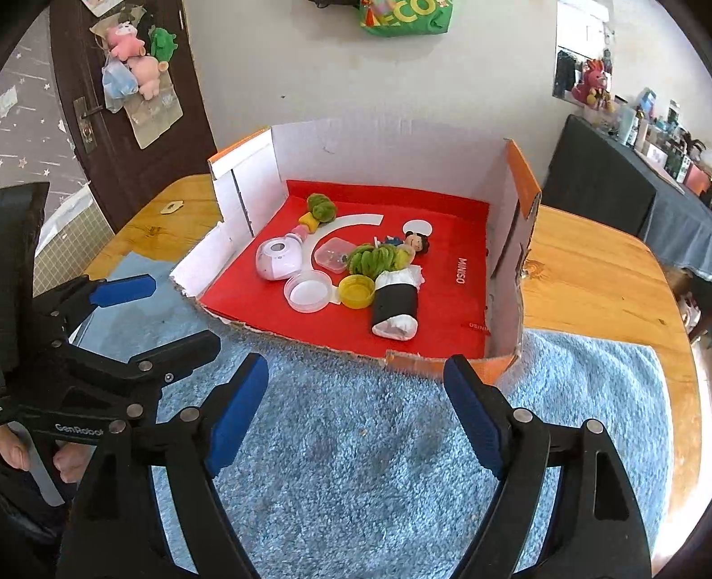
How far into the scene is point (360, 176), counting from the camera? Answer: ~300 millimeters
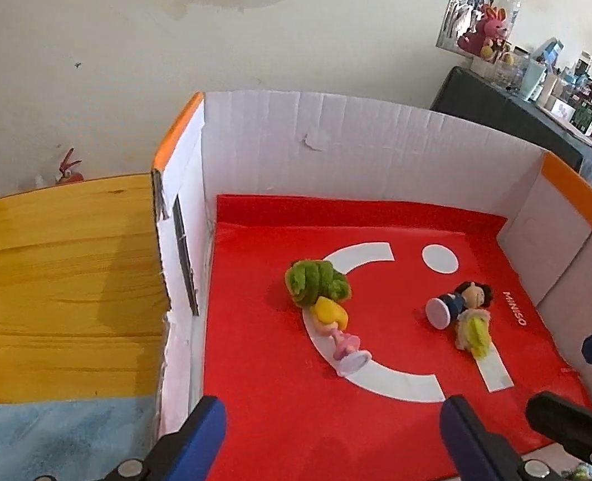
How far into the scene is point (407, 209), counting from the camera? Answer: ~271 millimeters
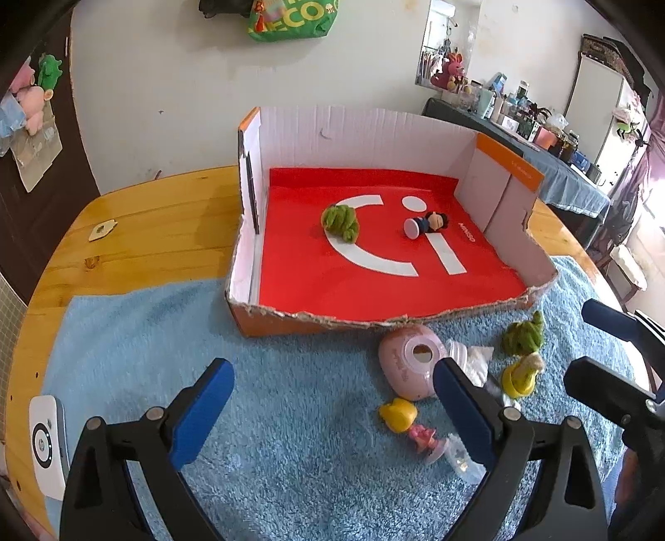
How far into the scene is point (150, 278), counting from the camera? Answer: ~204 millimeters
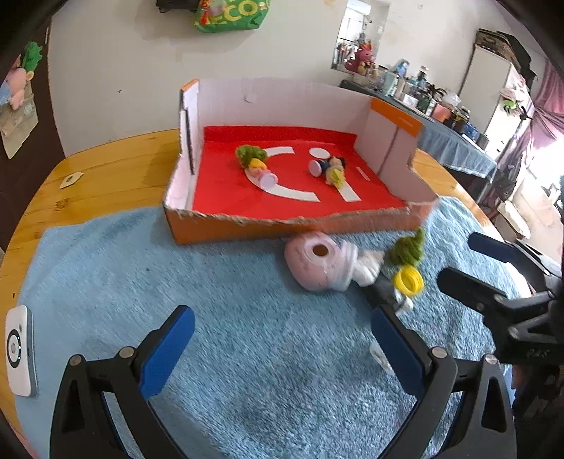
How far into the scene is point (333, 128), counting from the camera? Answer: ~317 millimeters
